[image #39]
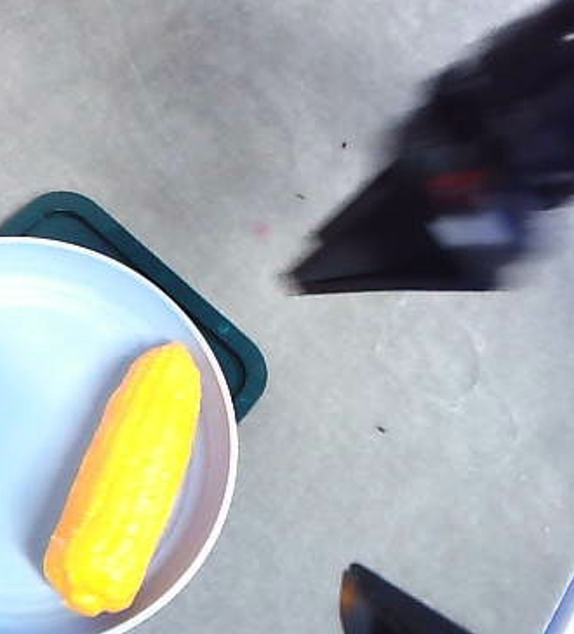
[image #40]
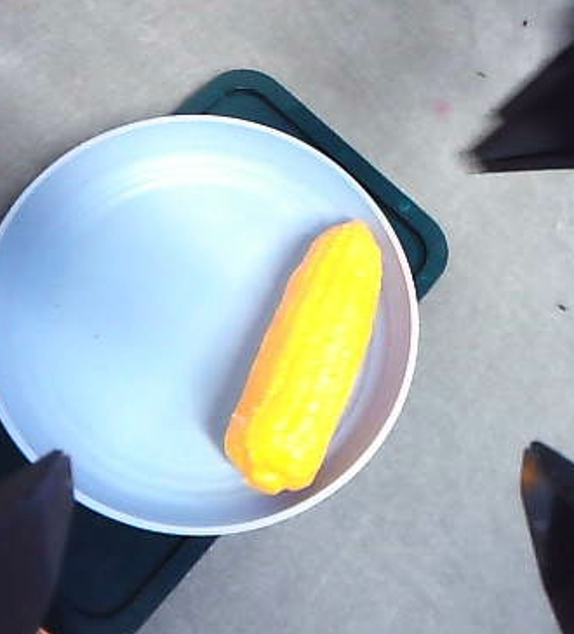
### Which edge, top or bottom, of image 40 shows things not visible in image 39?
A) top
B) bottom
B)

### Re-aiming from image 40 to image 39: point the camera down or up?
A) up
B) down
A)

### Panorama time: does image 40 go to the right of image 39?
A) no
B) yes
A)

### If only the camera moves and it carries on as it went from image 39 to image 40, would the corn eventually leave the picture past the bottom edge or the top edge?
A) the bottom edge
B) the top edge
B)

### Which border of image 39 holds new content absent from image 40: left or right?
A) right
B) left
A)

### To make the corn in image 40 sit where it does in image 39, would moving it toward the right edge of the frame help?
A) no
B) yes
A)

